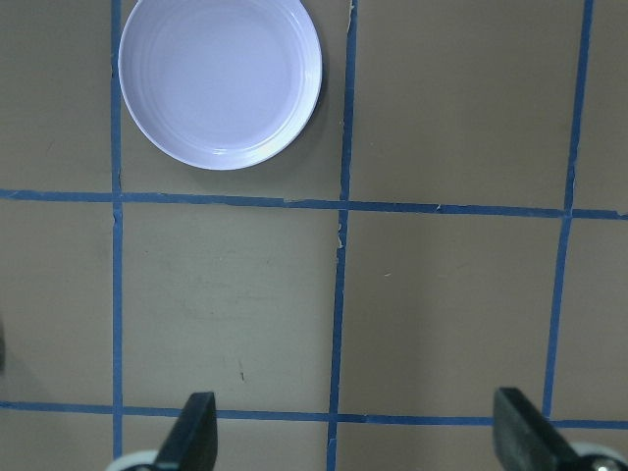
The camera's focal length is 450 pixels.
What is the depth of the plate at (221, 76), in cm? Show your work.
Physical size: about 19.8 cm
Edges: (121, 84), (320, 84)
Size in the image = 320 - 121 = 199 px
Distance = focal length * physical size / size in the image = 450 * 19.8 / 199 = 44.8 cm
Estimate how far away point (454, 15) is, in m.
0.47
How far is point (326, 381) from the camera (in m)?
0.51
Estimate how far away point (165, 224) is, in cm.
49.2
